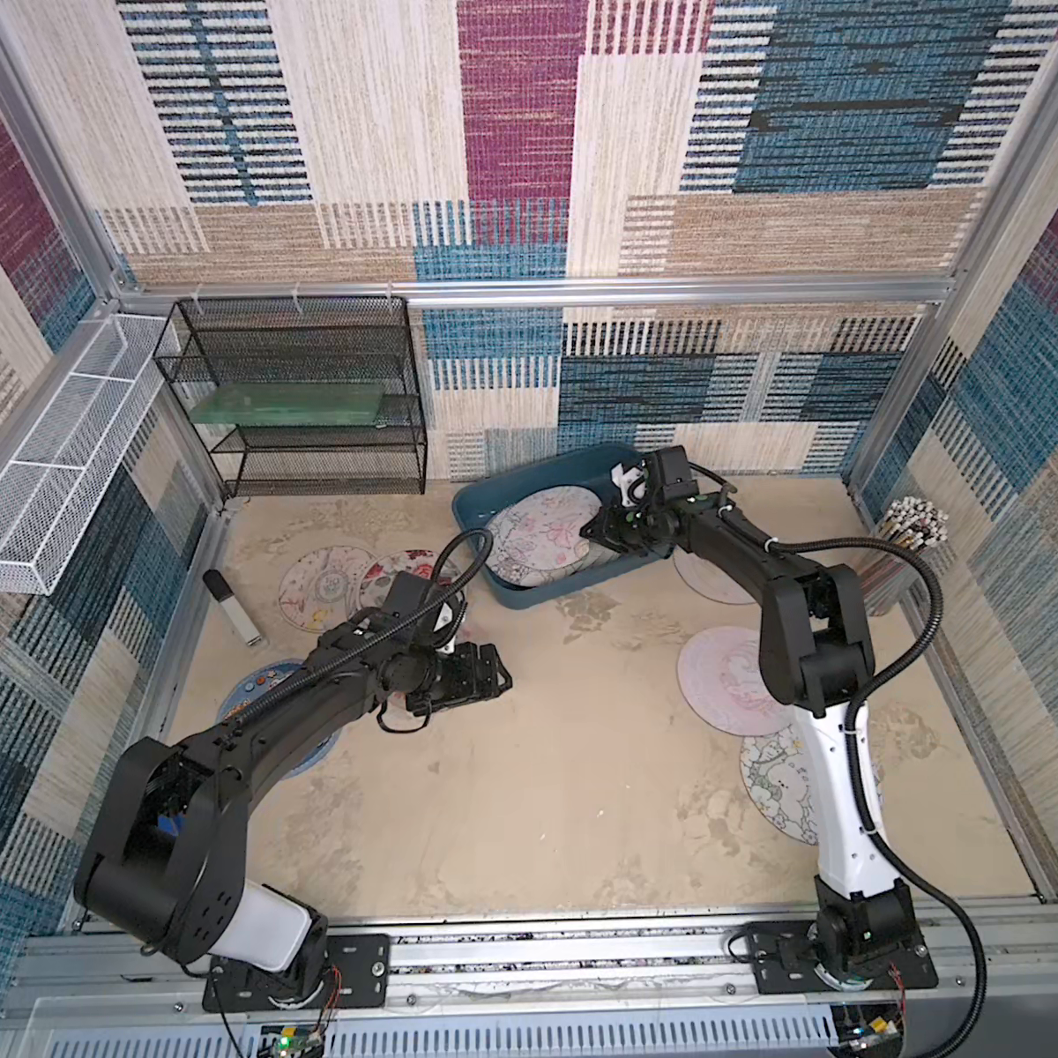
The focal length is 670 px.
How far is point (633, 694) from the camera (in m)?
0.958
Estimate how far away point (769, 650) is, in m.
0.674
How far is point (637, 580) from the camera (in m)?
1.089
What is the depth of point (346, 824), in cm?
86.0
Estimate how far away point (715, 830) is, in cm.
84.9
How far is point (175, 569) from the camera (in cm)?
113.6
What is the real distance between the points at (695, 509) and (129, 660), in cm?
83.5
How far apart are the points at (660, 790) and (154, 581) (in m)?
0.832
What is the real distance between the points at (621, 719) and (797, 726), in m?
0.304
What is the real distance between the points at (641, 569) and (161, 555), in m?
0.787
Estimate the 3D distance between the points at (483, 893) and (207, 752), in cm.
46.3
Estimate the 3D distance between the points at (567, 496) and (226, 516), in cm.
62.5
